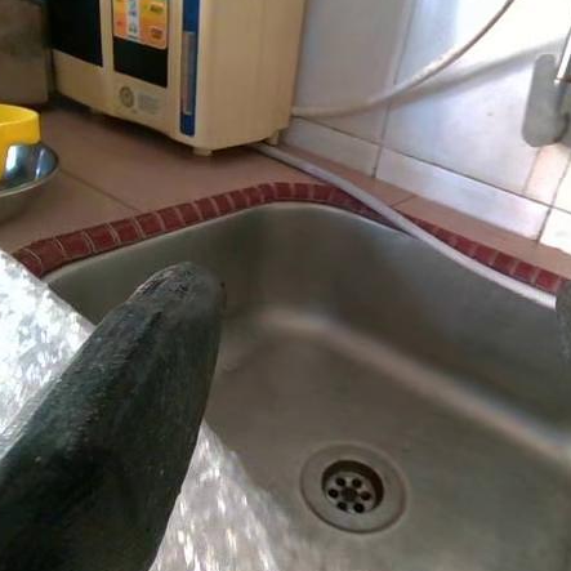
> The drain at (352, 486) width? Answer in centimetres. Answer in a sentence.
That'd be about 8.1cm.
